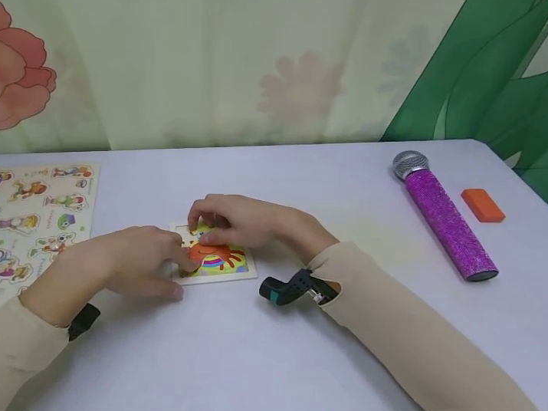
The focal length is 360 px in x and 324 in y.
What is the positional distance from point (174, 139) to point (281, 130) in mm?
203

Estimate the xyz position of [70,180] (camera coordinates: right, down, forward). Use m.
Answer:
(-0.333, -0.044, 0.538)

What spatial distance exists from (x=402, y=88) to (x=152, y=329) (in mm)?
588

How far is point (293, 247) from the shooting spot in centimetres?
43.5

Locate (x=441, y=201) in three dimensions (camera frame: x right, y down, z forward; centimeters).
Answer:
(23.3, -0.9, 57.7)

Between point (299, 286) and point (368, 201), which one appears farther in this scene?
point (368, 201)

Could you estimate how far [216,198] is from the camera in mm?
479

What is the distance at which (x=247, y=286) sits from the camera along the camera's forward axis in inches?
18.31

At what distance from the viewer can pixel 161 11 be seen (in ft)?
1.537

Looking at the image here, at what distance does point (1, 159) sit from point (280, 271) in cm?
52.6

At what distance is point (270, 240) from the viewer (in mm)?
446

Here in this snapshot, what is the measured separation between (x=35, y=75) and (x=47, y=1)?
133 mm

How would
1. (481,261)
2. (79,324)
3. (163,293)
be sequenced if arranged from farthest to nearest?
(481,261) → (163,293) → (79,324)

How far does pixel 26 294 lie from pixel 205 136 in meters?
0.448

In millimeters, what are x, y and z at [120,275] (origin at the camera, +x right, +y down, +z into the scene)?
(-149, 77, 336)

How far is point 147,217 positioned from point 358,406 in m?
0.355

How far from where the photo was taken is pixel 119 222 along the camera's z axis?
505mm

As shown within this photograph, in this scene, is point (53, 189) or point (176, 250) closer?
point (176, 250)

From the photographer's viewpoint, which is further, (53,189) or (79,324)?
(53,189)

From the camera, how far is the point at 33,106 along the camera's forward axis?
0.533m

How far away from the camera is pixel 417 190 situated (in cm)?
60.1

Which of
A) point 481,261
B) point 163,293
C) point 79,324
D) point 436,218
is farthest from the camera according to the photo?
point 436,218

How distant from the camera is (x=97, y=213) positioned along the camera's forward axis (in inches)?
19.93
